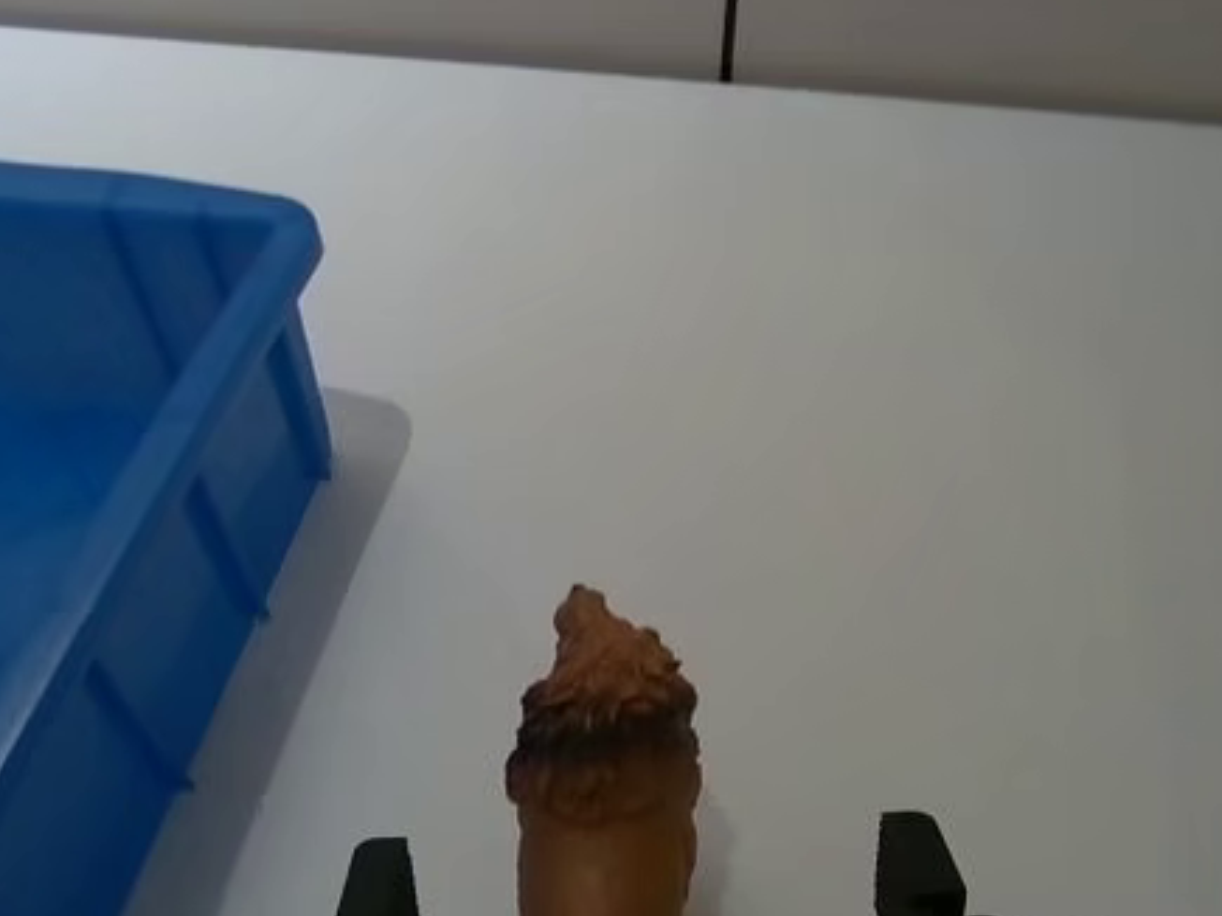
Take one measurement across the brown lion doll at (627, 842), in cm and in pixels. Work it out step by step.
Actual size ≈ 3.0 cm
Edge pixels: (518, 842), (695, 842)
Size in the image = 695 − 518 = 177 px
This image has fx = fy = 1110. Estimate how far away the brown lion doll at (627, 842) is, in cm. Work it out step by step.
Depth = focal length × actual size ÷ size in the image = 1110 × 3.0 ÷ 177 = 18.8 cm
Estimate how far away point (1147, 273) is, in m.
0.352
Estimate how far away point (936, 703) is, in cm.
25.8
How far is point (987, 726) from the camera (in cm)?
25.4
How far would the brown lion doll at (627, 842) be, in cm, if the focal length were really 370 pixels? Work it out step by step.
Depth = focal length × actual size ÷ size in the image = 370 × 3.0 ÷ 177 = 6.3 cm
